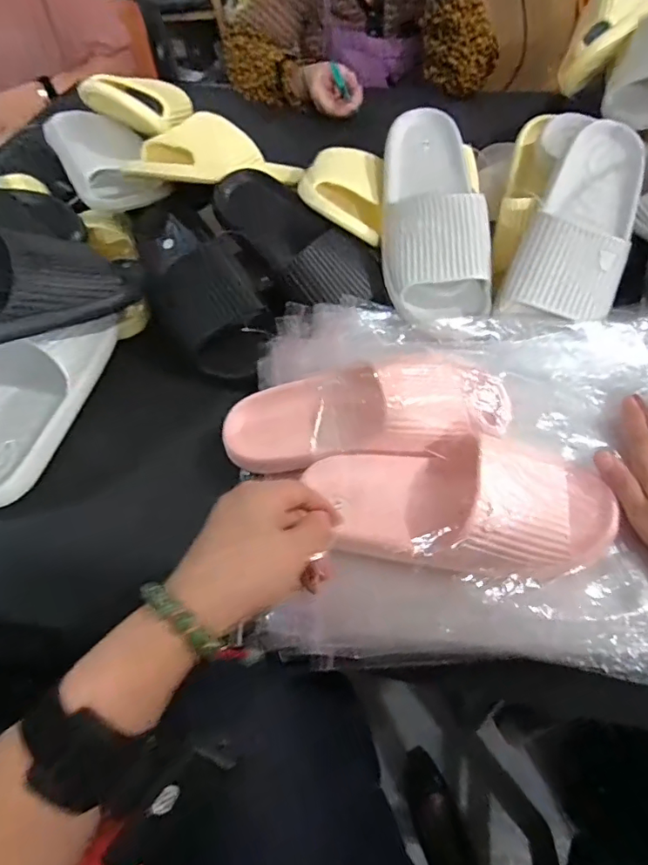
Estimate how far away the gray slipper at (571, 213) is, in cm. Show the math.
Opposite edges: (620, 123), (548, 316)
Real size parallel to the image plane ~ 20.7 cm
Size in the image = sqrt((620 - 548)**2 + (316 - 123)**2) = 206 px
Focal length ~ 500 px
Depth = focal length * real size / size in the image = 500 * 20.7 / 206 = 50.2 cm
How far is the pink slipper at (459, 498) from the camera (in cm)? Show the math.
Opposite edges: (305, 484), (614, 496)
Real size parallel to the image plane ~ 24.6 cm
Size in the image = sqrt((614 - 305)**2 + (496 - 484)**2) = 309 px
Depth = focal length * real size / size in the image = 500 * 24.6 / 309 = 39.8 cm
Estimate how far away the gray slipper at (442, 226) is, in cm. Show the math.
Opposite edges: (428, 107), (439, 318)
Real size parallel to the image plane ~ 22.4 cm
Size in the image = sqrt((439 - 428)**2 + (318 - 107)**2) = 211 px
Depth = focal length * real size / size in the image = 500 * 22.4 / 211 = 53.1 cm
